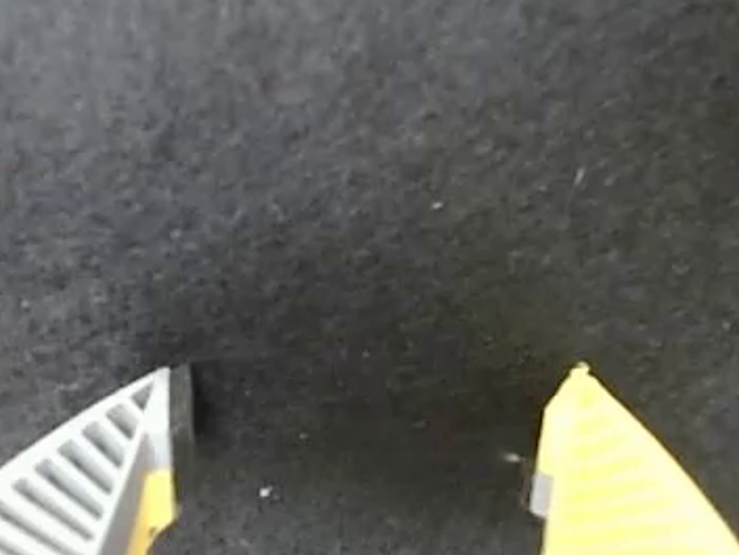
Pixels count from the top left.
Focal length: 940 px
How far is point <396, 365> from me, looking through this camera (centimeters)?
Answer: About 9.3 centimeters.
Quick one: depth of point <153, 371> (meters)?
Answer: Roughly 0.087 meters.
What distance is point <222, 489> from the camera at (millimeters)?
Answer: Estimated at 99 millimeters.
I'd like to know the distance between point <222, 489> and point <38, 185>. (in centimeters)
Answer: About 3.8 centimeters apart.
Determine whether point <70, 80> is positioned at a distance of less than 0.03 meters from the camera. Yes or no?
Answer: No
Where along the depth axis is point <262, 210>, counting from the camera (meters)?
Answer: 0.083 meters from the camera.
